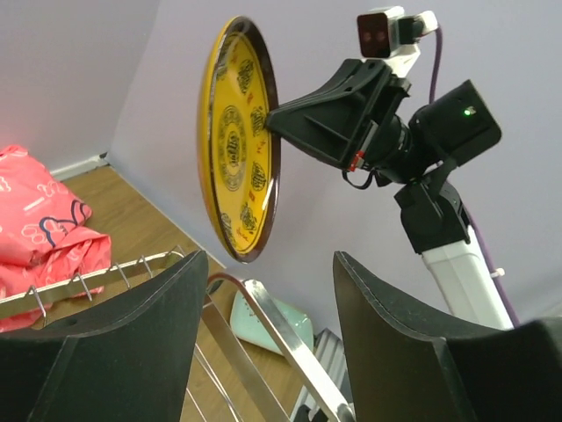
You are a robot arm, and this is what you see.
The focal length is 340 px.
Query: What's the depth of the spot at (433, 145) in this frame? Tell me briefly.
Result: 350 millimeters from the camera.
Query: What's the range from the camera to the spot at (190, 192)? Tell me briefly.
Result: It's about 883 millimeters away.
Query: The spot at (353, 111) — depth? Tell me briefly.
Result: Roughly 308 millimeters from the viewpoint.
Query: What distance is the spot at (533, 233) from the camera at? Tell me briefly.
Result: Around 619 millimeters.
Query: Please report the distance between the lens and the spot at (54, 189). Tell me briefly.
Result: Its depth is about 661 millimeters.
